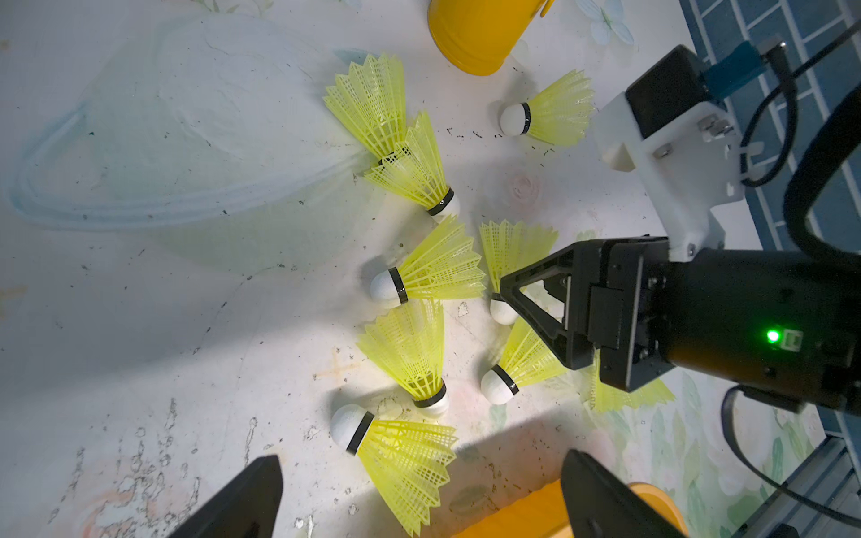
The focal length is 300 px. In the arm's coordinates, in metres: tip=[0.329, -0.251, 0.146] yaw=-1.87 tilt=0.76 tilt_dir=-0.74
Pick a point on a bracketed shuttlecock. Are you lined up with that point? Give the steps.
Bracketed shuttlecock: at (402, 342)
Spot straight below the gripper: (351, 398)
Error right in the picture ≈ 0.021 m
Error up in the picture ≈ 0.036 m
Picture right, in the arm's axes = (cos(yaw), sin(yaw)) = (cos(-1.87), sin(-1.87)) = (-0.295, -0.956)
Picture up, in the arm's axes = (-sin(yaw), cos(yaw)) = (0.956, -0.295)
Move = error right · picture right + error up · picture up = 0.021 · (-0.295, -0.956) + 0.036 · (0.956, -0.295) = (0.028, -0.031) m
New position = tip + move = (0.329, -0.251) + (0.028, -0.031) = (0.357, -0.282) m
Distance to move = √(0.028² + (-0.031)²) = 0.042 m
Lined up (within 0.02 m)? 0.042 ≥ 0.02, so no
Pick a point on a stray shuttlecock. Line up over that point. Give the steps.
Stray shuttlecock: at (515, 245)
Spot straight below the gripper: (351, 398)
Error right in the picture ≈ 0.116 m
Error up in the picture ≈ 0.108 m
Picture right, in the arm's axes = (cos(yaw), sin(yaw)) = (cos(-1.87), sin(-1.87)) = (-0.295, -0.956)
Picture up, in the arm's axes = (-sin(yaw), cos(yaw)) = (0.956, -0.295)
Move = error right · picture right + error up · picture up = 0.116 · (-0.295, -0.956) + 0.108 · (0.956, -0.295) = (0.069, -0.143) m
New position = tip + move = (0.329, -0.251) + (0.069, -0.143) = (0.398, -0.394) m
Distance to move = √(0.069² + (-0.143)²) = 0.159 m
Lined up before the move (within 0.02 m)? 0.159 ≥ 0.02, so no
